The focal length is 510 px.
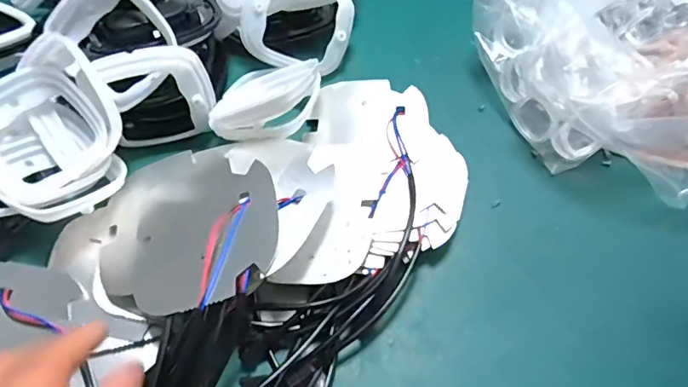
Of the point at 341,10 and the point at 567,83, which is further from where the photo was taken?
the point at 341,10

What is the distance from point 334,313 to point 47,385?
190 millimetres

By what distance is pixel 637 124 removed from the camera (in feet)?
1.334

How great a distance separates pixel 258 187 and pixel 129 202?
0.404 ft

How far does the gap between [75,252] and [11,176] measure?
0.245ft

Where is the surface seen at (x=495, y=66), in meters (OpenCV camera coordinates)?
(0.144, -0.120, 0.480)

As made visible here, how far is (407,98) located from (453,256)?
6.22 inches

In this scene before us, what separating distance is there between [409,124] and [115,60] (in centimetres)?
24.8

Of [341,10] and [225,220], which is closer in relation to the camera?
[225,220]

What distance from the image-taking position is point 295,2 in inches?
19.53

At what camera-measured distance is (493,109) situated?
474 millimetres

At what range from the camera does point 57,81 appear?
41.8 centimetres

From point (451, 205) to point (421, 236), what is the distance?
0.129 ft

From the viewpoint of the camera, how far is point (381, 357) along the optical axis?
35.9cm

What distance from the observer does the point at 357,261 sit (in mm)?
365

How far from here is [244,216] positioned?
0.362 meters

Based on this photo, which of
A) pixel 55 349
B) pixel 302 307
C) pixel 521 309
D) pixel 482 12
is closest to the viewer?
pixel 55 349

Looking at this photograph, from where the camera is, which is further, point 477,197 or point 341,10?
point 341,10

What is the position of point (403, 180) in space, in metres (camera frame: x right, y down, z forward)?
(0.047, -0.011, 0.406)

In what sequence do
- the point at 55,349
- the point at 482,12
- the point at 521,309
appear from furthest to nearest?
the point at 482,12, the point at 521,309, the point at 55,349

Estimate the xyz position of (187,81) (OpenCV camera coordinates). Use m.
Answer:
(-0.129, -0.092, 0.417)

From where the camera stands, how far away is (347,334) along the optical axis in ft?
1.202

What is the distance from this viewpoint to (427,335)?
36.9 centimetres
